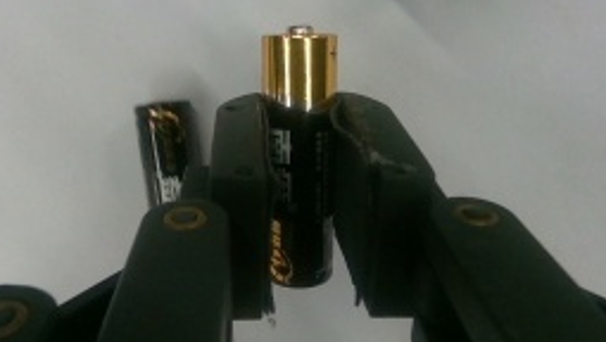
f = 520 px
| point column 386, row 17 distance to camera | 4.9 inches |
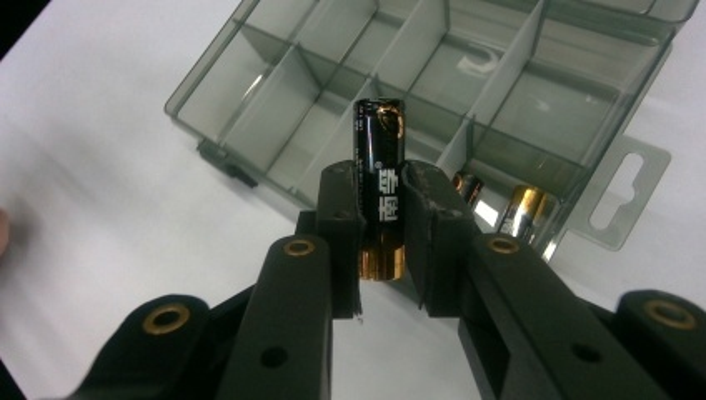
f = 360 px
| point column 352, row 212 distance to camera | 2.9 inches |
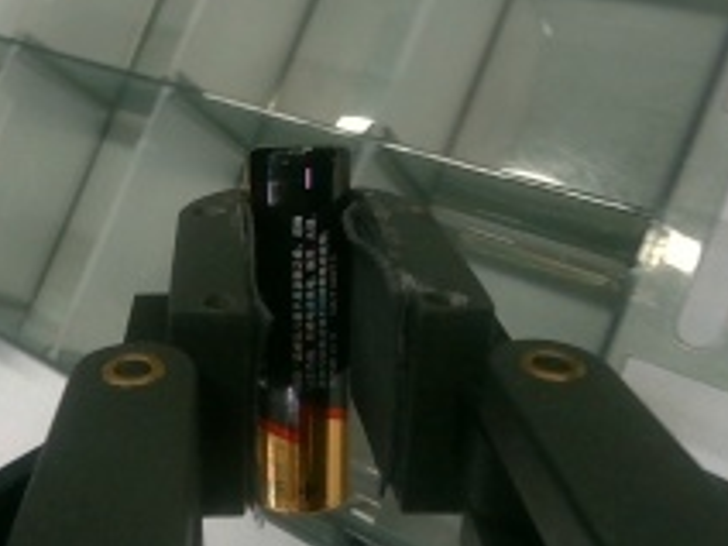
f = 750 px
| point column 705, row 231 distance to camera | 4.8 inches |
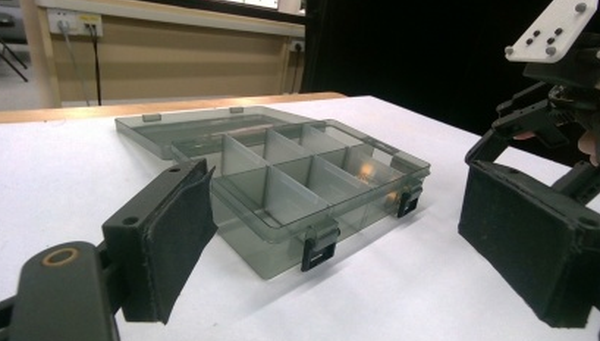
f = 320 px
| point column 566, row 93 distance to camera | 9.8 inches |
